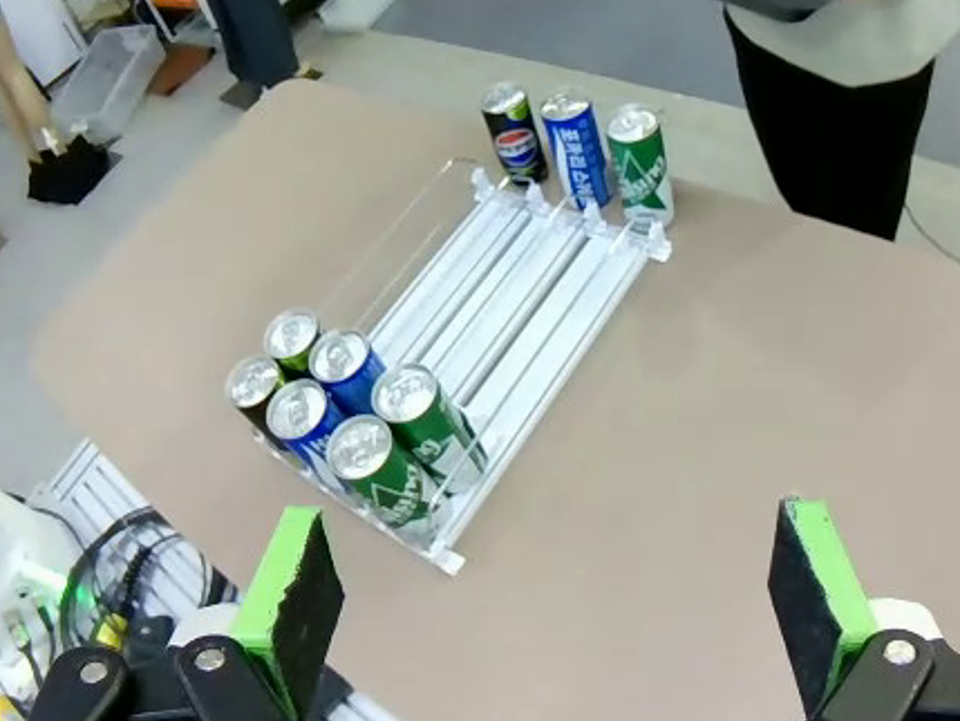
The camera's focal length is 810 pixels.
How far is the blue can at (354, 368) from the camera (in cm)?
64.8
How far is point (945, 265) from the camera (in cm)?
72.0
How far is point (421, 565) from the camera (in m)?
0.644
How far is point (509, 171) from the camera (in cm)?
88.4
